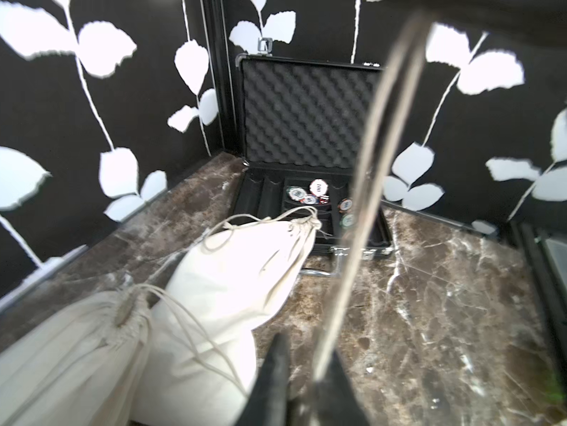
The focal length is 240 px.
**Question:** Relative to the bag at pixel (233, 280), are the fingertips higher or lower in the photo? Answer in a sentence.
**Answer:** In the photo, the fingertips appear lower than the bag at pixel (233, 280).

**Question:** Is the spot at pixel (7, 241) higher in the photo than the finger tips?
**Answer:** Yes.

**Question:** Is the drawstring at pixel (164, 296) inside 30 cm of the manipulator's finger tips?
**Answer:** Yes.

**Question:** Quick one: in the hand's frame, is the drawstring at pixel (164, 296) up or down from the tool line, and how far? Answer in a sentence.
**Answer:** Move 8.5 cm down.

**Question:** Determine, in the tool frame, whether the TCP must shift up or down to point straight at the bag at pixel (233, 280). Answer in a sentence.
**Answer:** Move the gripper down.

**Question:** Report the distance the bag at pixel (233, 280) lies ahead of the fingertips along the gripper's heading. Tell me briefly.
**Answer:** Around 15.5 cm to go.

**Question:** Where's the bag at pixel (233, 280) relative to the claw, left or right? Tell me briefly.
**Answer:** Easy: left.

